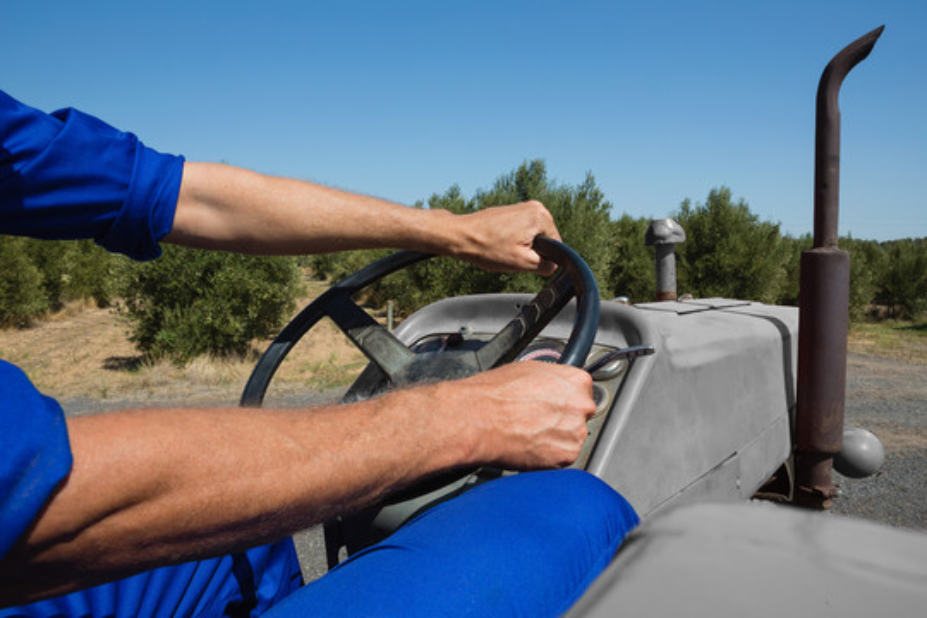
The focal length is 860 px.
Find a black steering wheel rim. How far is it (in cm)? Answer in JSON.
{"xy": [378, 335], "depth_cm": 105.6}
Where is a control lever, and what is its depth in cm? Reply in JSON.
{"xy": [620, 356], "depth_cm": 92.5}
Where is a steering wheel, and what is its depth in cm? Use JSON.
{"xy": [430, 368], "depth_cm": 100.6}
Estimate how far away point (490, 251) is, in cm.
103.3
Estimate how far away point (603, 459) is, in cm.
93.5
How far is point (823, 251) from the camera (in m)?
1.260
